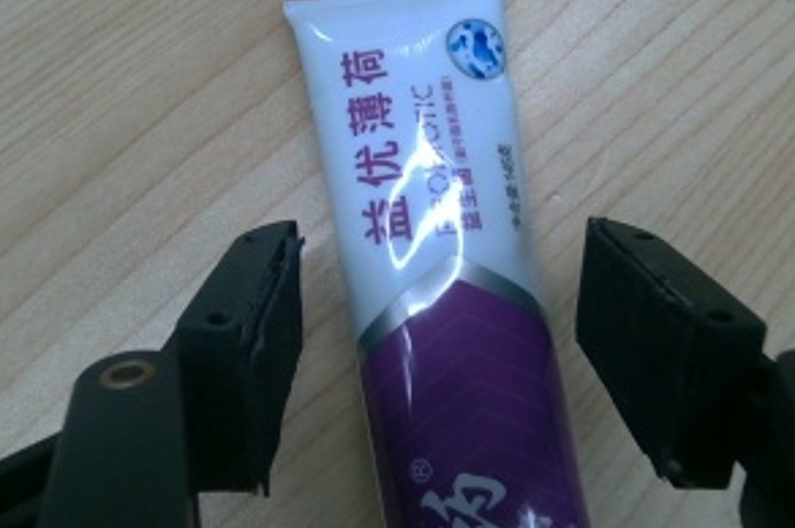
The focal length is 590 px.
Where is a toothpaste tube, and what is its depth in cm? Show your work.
Location: (398, 39)
Edge pixels: (350, 290), (533, 262)
Apparent span = √((533 − 350)² + (290 − 262)²) = 185 px
Physical span ≈ 3.2 cm
Distance = focal length × physical span ÷ apparent span = 590 × 3.2 ÷ 185 = 10.2 cm
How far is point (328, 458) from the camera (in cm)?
11.2
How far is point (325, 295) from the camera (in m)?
0.117
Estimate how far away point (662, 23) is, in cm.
12.7
